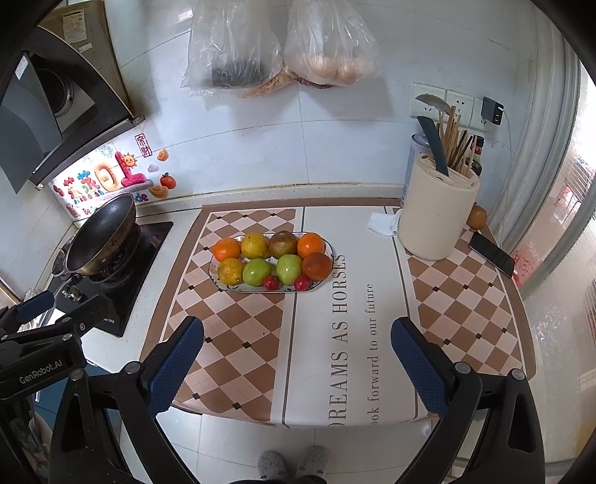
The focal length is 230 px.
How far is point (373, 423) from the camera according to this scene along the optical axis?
0.921 ft

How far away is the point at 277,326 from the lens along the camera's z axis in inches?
16.33

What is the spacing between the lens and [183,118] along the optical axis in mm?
462

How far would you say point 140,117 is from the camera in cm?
40.1

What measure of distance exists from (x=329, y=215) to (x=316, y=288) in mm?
217

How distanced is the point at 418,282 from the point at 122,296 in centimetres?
73.4

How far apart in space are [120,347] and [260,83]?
2.152 feet

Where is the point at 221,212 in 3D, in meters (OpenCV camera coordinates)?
(-0.222, -0.120, 0.653)

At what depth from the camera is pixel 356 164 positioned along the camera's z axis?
21.79 inches

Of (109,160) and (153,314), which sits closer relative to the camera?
(153,314)

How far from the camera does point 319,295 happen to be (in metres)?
0.447

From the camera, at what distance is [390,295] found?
42.6 centimetres

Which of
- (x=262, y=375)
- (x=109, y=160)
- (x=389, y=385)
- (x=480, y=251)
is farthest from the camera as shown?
(x=109, y=160)

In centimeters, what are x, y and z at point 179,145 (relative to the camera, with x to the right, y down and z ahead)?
(-32.2, -29.6, 52.5)

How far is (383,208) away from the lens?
586mm

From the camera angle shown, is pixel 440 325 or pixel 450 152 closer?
pixel 450 152

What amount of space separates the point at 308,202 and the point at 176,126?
42.8cm

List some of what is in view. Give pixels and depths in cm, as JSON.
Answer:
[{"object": "lone orange", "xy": [477, 217], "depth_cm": 47.3}, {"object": "cream utensil holder", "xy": [436, 209], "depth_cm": 37.0}, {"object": "phone", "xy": [492, 254], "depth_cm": 43.2}, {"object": "oval white plate", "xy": [220, 285], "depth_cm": 45.6}, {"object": "crumpled tissue", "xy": [384, 223], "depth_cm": 53.6}]
